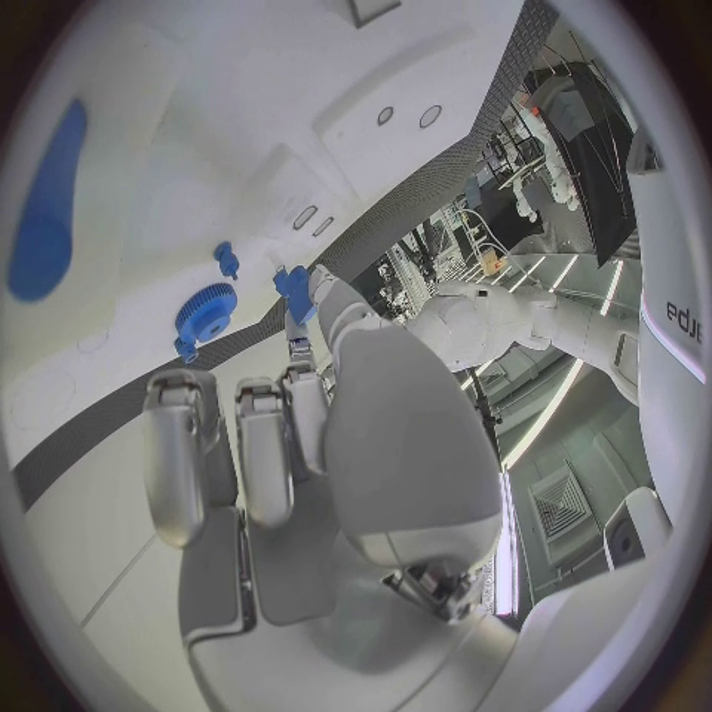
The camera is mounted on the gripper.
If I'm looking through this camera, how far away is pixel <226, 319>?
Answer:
16.7 cm
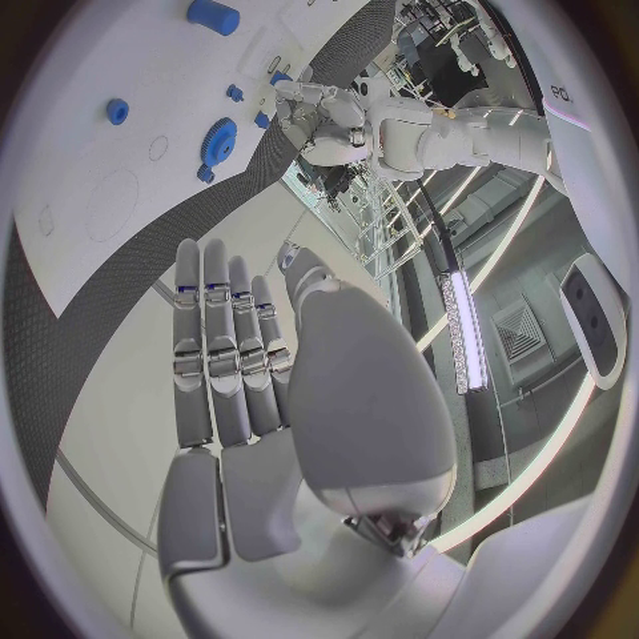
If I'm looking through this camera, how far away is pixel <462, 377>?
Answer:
48.0 cm
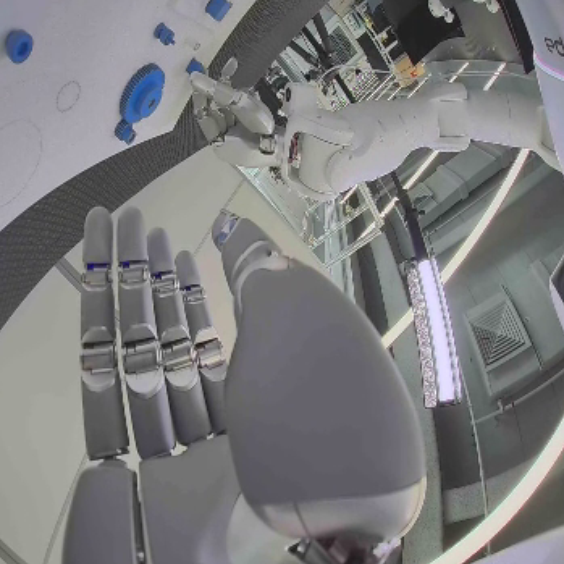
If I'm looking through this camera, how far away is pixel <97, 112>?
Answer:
14.2 cm
